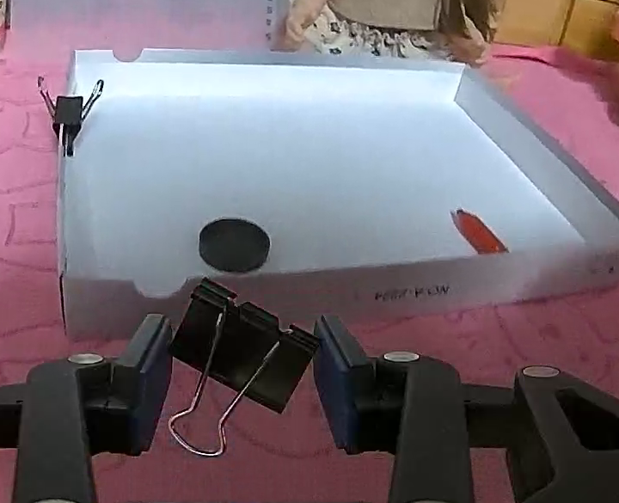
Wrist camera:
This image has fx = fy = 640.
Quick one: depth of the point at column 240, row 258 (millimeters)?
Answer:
294 mm from the camera.
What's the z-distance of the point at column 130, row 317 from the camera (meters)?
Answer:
The camera is 0.240 m from the point at column 130, row 317.
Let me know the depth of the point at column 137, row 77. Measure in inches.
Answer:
I'd say 15.8 in.
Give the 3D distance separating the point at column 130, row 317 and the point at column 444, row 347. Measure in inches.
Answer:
Around 5.3 in.
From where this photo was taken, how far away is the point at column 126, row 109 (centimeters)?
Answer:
Around 38.7 cm.
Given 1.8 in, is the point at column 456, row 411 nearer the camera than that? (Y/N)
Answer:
N
